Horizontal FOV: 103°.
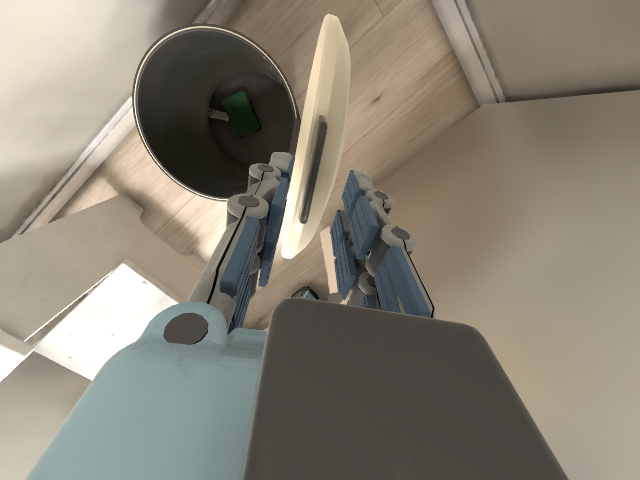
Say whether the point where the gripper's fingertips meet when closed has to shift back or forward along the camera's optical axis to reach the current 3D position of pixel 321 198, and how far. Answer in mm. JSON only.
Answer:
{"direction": "forward", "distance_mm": 62}

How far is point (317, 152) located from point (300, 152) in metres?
0.11

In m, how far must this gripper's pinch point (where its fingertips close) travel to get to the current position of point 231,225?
0.07

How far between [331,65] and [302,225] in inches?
4.64

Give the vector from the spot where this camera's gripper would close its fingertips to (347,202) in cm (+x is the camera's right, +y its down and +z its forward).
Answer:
(1.9, -0.6, 0.0)

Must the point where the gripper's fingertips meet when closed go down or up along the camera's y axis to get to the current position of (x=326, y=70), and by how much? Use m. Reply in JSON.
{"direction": "up", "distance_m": 0.103}

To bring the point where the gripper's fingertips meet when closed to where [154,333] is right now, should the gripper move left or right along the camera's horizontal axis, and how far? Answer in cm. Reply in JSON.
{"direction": "left", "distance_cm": 2.8}

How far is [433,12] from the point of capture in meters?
0.63

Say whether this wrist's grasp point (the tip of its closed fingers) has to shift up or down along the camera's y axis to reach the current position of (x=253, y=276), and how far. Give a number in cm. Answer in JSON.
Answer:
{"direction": "down", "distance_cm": 3.1}

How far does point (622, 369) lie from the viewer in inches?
7.53

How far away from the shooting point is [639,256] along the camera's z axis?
233 millimetres

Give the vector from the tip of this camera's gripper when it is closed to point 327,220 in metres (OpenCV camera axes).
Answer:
(0.028, -0.049, 0.695)

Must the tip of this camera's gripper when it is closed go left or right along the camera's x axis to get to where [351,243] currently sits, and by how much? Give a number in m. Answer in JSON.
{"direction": "right", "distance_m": 0.021}

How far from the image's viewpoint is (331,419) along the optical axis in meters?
0.02

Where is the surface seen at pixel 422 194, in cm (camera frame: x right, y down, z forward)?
(22.5, -10.0, 56.3)

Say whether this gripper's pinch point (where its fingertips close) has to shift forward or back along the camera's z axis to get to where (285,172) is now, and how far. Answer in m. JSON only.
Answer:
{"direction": "back", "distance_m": 0.022}

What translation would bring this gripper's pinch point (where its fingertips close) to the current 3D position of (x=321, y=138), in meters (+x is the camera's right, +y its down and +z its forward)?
(0.004, -0.048, 0.011)

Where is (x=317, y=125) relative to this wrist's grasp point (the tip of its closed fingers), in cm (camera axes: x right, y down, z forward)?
(0.2, -6.2, 2.6)

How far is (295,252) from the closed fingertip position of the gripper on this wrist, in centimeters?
11.0

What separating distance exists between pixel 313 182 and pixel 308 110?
0.362 feet
